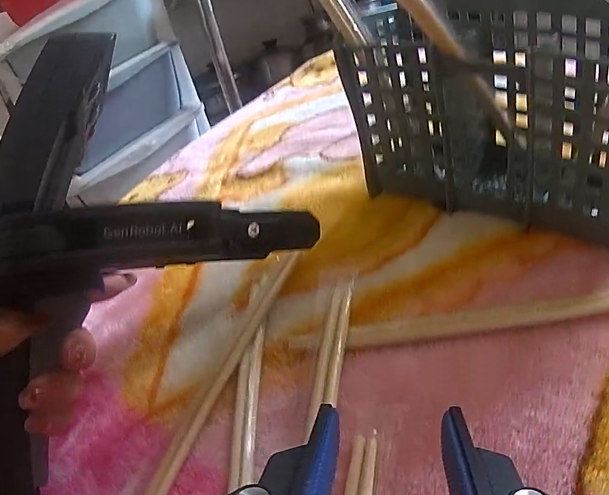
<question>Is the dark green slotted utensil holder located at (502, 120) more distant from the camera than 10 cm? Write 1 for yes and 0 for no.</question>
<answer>1</answer>
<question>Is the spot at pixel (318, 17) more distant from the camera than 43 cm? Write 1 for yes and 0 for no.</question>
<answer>1</answer>
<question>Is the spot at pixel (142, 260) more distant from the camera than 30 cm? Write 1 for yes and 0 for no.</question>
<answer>0</answer>
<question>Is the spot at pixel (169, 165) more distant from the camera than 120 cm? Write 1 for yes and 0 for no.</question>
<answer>0</answer>
